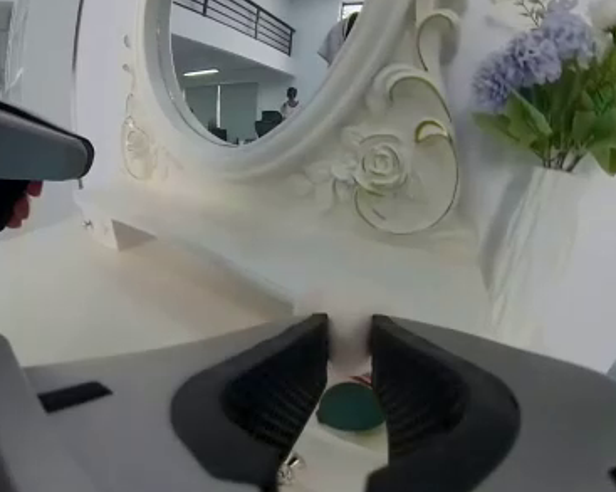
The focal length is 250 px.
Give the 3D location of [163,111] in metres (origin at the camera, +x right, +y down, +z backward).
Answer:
(-0.265, -0.223, -0.387)

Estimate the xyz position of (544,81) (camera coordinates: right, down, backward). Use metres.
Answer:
(0.151, -0.100, -0.096)

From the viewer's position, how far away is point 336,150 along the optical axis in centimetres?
27.8

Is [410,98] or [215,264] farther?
[215,264]

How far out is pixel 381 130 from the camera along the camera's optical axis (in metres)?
0.239

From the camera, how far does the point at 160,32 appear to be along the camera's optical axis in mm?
368

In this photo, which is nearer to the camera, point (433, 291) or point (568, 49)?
point (568, 49)

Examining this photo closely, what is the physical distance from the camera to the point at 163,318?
1.020 ft

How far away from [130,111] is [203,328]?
47.3cm

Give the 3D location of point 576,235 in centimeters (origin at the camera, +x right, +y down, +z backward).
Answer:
(24.8, 0.5, -16.0)

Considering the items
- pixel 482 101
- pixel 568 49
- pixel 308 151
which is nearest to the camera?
pixel 568 49

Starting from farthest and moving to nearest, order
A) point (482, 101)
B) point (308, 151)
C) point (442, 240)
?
point (308, 151), point (442, 240), point (482, 101)

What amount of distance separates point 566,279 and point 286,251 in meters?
0.301

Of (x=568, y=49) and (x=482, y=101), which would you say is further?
(x=482, y=101)

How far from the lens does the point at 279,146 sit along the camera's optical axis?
11.70 inches

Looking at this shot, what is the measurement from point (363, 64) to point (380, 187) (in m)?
0.132

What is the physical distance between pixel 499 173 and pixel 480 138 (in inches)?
1.62

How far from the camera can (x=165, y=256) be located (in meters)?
0.440

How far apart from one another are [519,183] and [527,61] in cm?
12.9

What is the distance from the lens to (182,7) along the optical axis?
2.730 metres

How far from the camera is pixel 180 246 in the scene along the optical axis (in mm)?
302

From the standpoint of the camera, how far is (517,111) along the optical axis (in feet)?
0.432

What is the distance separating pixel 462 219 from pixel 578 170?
0.126 m
